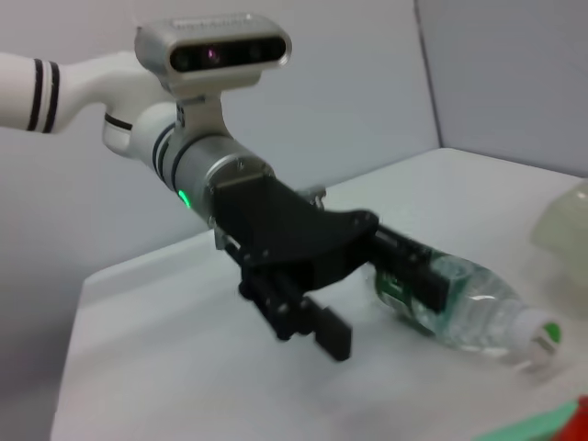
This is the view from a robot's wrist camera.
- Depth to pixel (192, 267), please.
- 72.1cm
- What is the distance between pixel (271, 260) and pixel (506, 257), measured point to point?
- 31.9cm
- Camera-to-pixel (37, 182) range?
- 76.2cm
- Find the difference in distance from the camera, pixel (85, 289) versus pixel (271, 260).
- 47.7cm
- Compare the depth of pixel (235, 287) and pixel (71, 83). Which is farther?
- pixel (235, 287)
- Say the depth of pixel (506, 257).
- 52.4cm
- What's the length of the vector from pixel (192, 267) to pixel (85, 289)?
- 15.8cm
